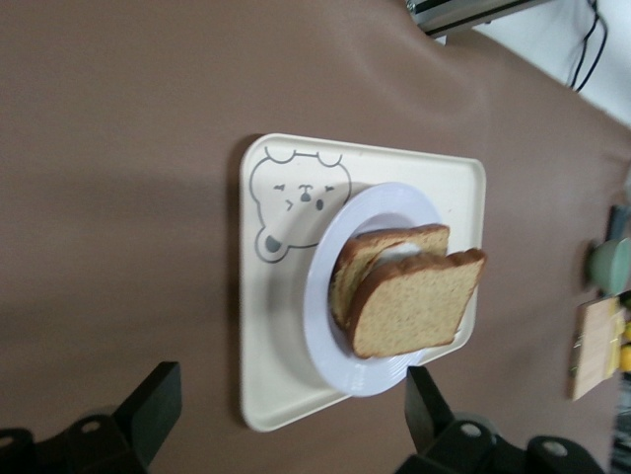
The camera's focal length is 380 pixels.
spatial distance the plate at <324, 326> to the tray at <286, 364>: 5.6 centimeters
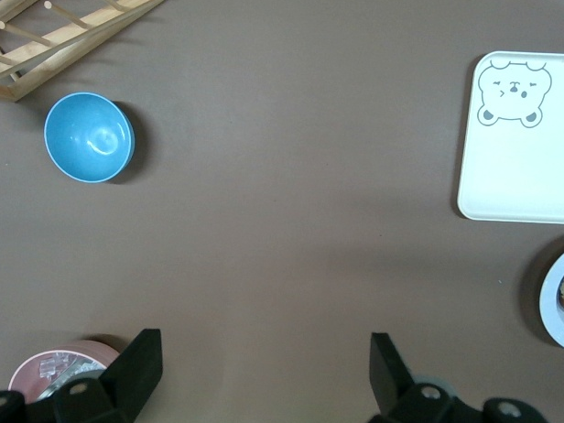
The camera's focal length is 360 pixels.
spatial distance the pale plate at <556, 310> to point <397, 116>: 42.6 centimeters
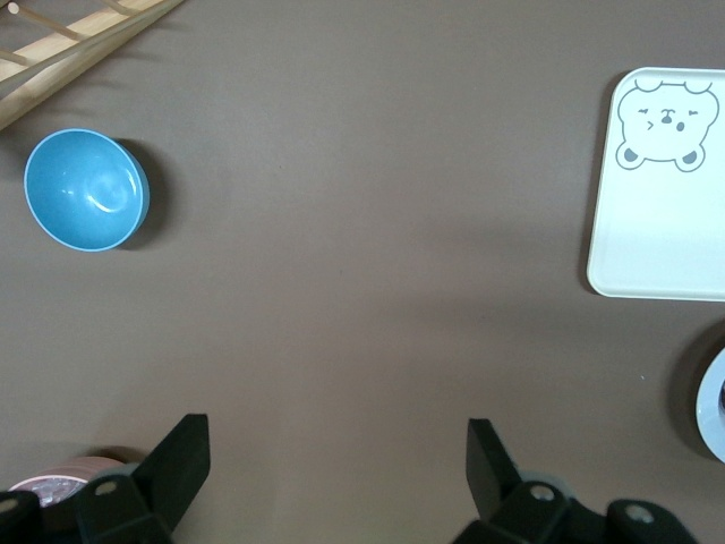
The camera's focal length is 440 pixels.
spatial distance point <171, 256> to point <327, 410>: 28.6 centimeters
